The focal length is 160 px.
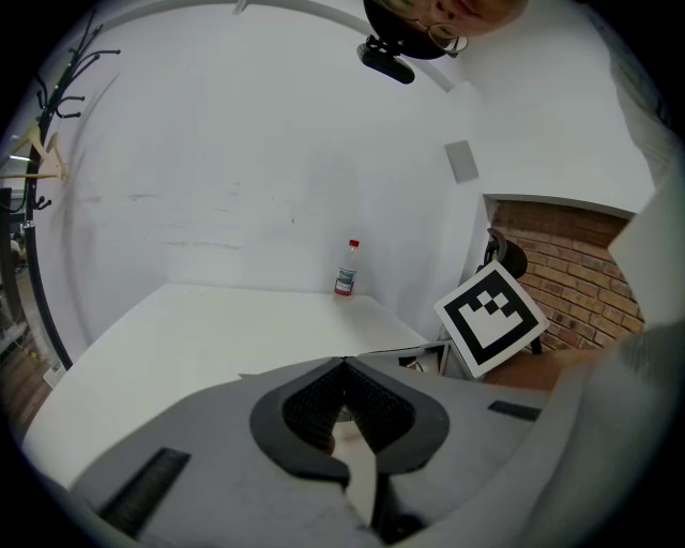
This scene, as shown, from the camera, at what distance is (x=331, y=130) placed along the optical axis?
49.1 cm

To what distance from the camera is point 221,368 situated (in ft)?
0.704

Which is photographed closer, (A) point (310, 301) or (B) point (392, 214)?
(A) point (310, 301)

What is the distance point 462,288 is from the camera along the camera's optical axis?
0.363 ft

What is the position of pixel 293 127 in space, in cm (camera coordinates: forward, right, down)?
(44.3, -17.6, -51.1)

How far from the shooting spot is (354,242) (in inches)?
21.41

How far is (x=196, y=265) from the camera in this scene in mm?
442

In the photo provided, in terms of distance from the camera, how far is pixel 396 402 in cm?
5.6

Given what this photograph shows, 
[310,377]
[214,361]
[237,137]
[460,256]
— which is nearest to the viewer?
[310,377]

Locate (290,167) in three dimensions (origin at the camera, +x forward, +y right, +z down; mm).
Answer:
(484, -183, -363)

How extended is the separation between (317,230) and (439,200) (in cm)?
70.4

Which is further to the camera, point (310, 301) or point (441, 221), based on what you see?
point (441, 221)

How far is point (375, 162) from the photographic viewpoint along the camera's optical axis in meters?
0.589

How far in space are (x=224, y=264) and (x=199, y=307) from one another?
18.3 centimetres

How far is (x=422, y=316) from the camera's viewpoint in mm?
963

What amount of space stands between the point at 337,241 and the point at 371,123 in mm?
537

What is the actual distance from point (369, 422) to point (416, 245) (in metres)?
0.834

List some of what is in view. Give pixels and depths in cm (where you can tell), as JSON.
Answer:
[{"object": "case", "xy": [393, 351]}, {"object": "red cap", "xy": [354, 243], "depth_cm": 54.4}]
